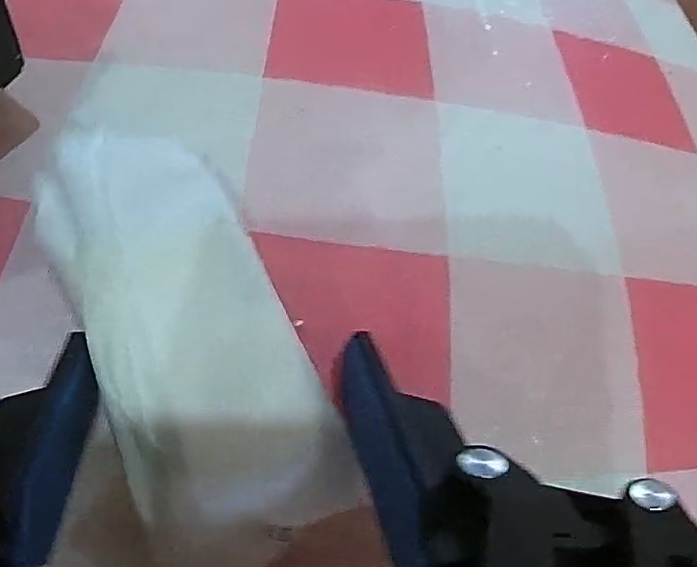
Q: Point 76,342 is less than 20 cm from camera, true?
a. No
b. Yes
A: b.
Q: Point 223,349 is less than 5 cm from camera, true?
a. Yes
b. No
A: b.
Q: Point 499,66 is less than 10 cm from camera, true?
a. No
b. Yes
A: a.
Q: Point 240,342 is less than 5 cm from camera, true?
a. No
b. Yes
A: a.
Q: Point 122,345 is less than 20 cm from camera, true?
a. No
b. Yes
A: b.
